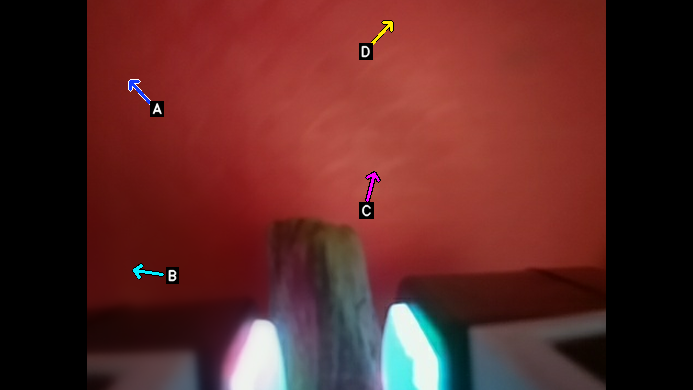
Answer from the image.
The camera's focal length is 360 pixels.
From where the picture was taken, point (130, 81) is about 3.0 inches away.
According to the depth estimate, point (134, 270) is 3.2 inches from the camera.
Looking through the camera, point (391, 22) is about 3.3 inches away.
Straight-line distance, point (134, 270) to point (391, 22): 3.3 inches.
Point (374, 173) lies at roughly 3.4 inches from the camera.
